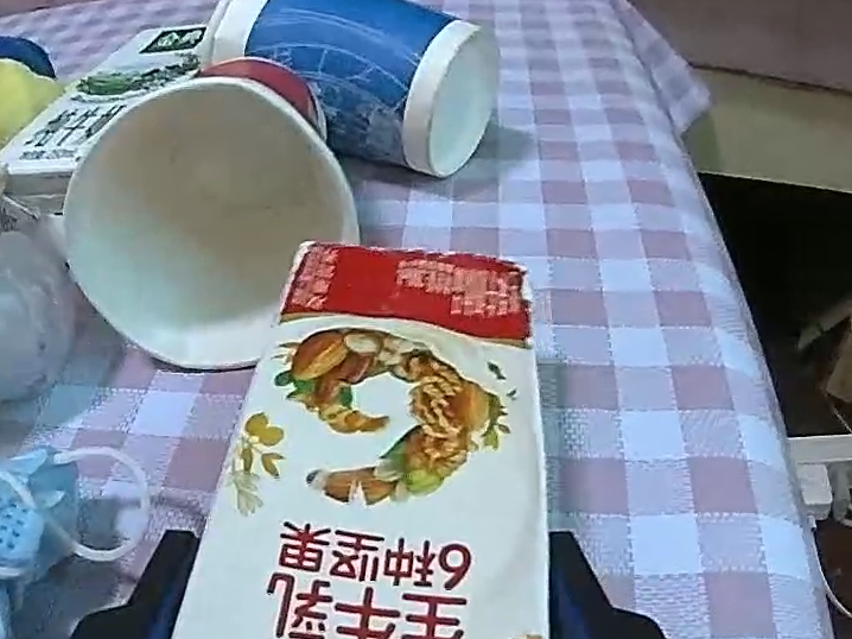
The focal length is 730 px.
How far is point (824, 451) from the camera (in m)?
0.587
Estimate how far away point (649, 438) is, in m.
0.155
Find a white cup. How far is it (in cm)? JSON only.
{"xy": [201, 191], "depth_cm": 16.4}
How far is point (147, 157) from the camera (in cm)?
15.4
